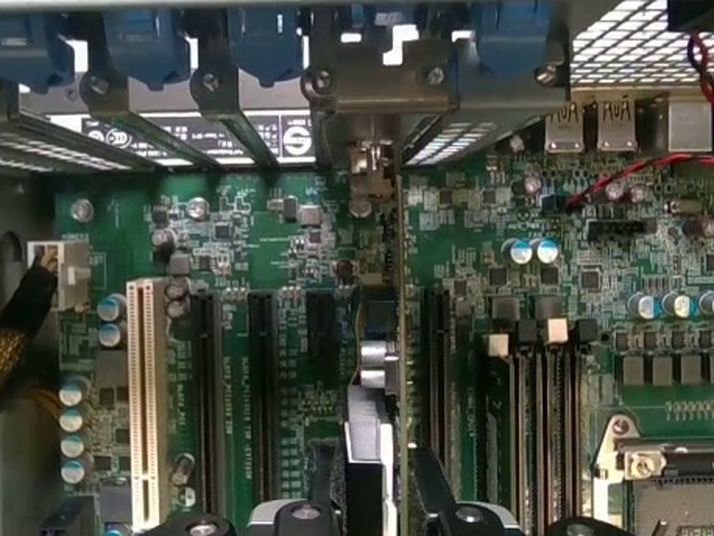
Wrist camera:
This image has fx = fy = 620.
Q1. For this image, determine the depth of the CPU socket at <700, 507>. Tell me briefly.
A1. About 9.1 in.

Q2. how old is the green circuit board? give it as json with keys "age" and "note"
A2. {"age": null, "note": "can't tell the age from the photo"}

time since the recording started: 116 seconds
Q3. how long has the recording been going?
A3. 116 seconds

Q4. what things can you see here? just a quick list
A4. green circuit board, slots, capacitors, cables, blue clips, metal case, gripper

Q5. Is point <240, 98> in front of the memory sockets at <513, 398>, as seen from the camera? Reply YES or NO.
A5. YES

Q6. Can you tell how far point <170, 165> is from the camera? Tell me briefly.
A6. 8.0 in from the camera.

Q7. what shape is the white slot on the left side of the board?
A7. long, thin rectangle

